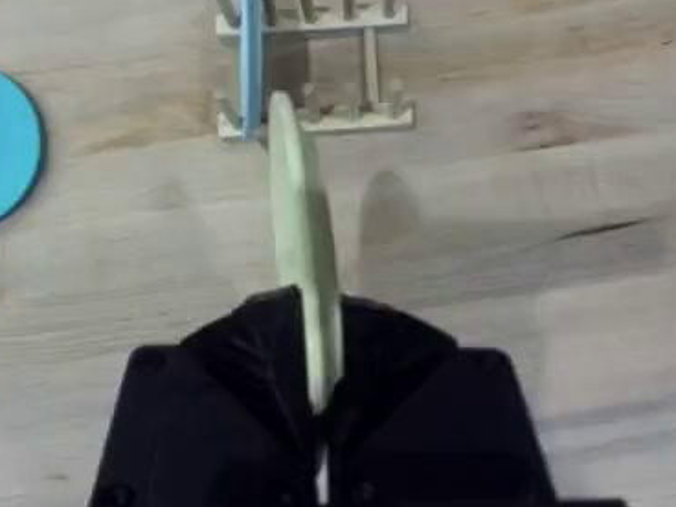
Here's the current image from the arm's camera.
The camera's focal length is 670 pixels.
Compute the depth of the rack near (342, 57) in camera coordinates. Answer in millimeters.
Close to 451 mm.
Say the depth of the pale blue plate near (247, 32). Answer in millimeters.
About 337 mm from the camera.
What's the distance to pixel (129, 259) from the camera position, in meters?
It's about 0.446 m away.
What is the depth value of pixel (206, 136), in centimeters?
It's about 45.1 cm away.
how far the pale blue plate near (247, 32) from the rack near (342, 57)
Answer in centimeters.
roughly 12.6 cm
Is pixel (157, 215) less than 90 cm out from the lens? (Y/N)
Y
